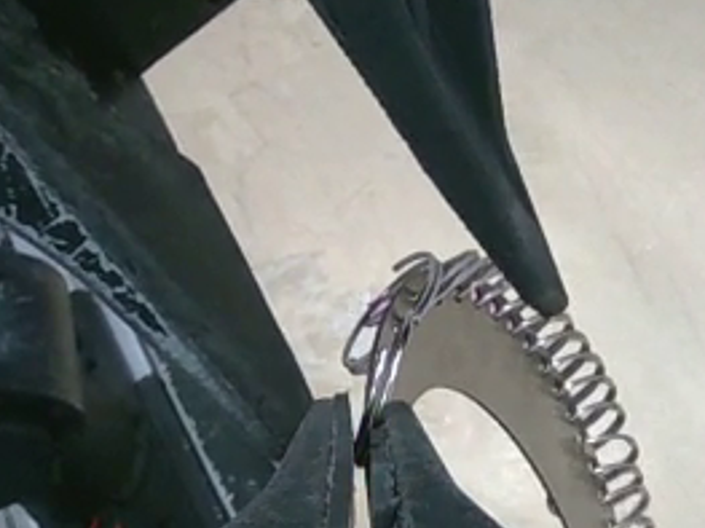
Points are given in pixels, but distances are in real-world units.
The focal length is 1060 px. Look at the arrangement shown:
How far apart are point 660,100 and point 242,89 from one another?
235 millimetres

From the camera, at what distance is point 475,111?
5.61 inches

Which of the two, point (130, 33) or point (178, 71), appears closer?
point (130, 33)

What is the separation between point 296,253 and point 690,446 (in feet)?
0.714

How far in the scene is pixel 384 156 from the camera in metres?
0.553

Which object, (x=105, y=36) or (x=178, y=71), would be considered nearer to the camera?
(x=105, y=36)

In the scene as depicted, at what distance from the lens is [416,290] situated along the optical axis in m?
0.173

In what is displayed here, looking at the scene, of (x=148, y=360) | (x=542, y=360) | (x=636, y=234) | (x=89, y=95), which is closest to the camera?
(x=89, y=95)

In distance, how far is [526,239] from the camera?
0.451ft

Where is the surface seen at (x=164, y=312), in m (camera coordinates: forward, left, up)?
(0.141, 0.025, -0.007)

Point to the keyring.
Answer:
(564, 414)

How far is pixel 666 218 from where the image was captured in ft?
1.580

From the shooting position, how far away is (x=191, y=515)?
1.572 ft

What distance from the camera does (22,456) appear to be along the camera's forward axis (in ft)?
1.329

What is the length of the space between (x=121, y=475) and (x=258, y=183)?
0.176m

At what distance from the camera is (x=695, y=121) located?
501 mm

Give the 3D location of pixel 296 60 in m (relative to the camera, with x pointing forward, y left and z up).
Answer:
(0.607, 0.032, 0.116)

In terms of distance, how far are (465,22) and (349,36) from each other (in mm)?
33
